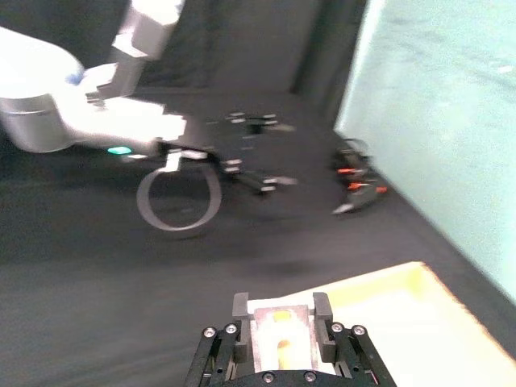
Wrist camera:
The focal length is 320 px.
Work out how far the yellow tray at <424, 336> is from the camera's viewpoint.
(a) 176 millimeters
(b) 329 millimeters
b
